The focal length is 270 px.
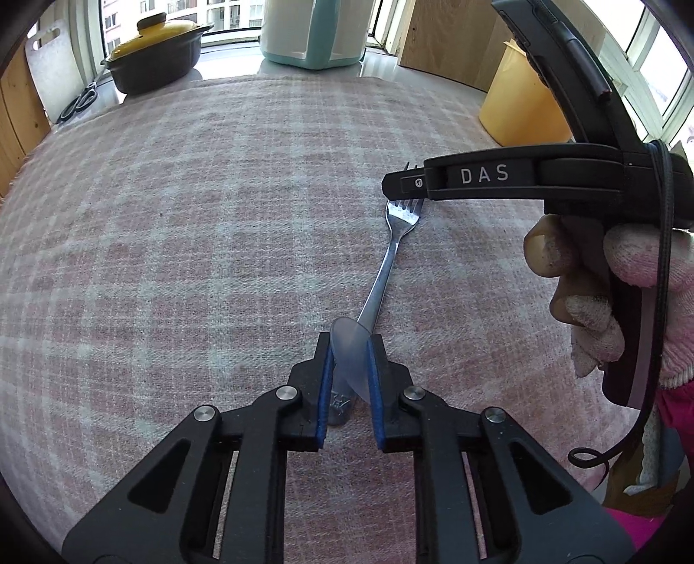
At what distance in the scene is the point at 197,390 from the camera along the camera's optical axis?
0.352 ft

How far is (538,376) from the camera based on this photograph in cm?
14.1

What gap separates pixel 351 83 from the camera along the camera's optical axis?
28.2 centimetres

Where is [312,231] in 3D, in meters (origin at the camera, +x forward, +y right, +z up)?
(0.163, -0.022, 0.027)

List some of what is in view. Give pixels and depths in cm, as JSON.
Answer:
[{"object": "translucent plastic spoon", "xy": [349, 356], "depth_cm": 12.2}, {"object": "steel fork", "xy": [386, 269], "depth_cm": 15.8}, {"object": "pink checked cloth", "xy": [174, 260], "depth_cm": 13.6}]

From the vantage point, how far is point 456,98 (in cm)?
33.5

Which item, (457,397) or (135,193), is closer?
(457,397)

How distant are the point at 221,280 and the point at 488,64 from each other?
616 mm

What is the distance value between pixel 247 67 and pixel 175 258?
331 millimetres

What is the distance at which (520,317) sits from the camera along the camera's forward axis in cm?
16.1

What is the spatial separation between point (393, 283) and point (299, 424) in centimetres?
10.6

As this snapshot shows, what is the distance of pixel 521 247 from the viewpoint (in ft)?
0.639

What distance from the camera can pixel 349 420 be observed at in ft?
0.379

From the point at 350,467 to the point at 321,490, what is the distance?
0.061 ft

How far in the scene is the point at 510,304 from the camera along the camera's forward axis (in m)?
0.164

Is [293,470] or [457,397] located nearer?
[293,470]

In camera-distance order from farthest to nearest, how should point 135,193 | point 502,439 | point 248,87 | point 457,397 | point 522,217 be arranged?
point 248,87
point 522,217
point 135,193
point 457,397
point 502,439

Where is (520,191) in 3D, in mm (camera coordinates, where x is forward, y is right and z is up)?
(73, 58, 28)
